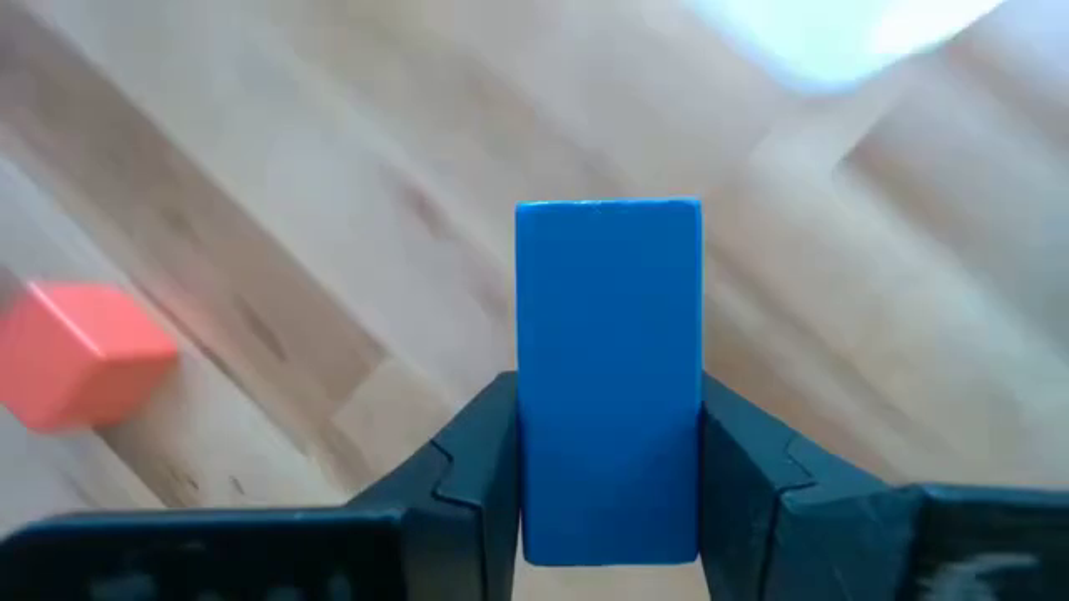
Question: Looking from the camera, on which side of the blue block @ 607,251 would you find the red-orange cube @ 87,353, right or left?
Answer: Left

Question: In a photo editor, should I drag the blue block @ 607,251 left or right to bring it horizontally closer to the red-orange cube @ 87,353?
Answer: Left

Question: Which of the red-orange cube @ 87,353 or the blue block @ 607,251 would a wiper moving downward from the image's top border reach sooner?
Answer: The blue block

